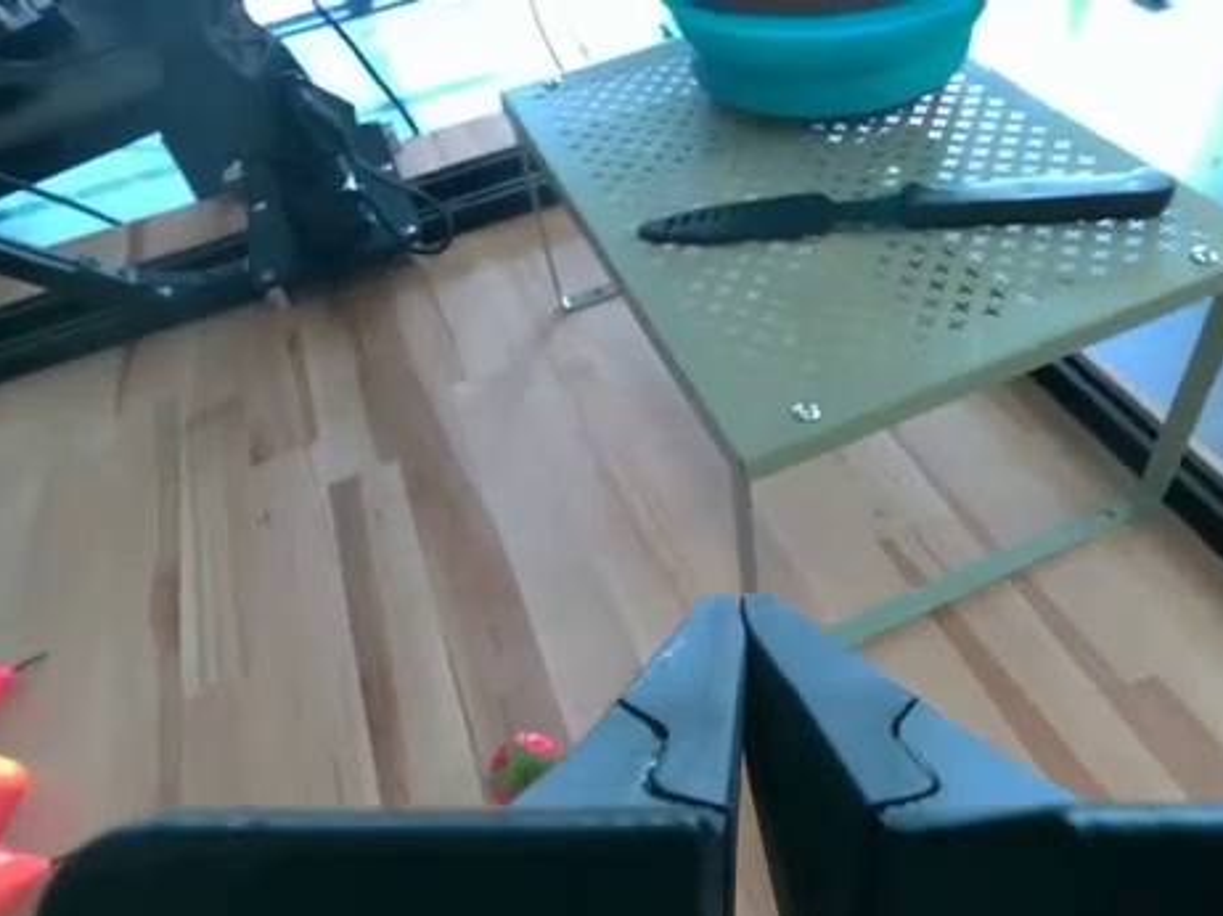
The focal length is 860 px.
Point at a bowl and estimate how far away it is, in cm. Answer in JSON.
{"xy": [843, 64], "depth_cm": 37.6}
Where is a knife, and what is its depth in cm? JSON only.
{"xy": [1049, 199], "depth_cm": 34.7}
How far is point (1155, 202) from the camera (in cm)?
34.0
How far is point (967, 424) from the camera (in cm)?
48.5
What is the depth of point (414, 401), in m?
0.552
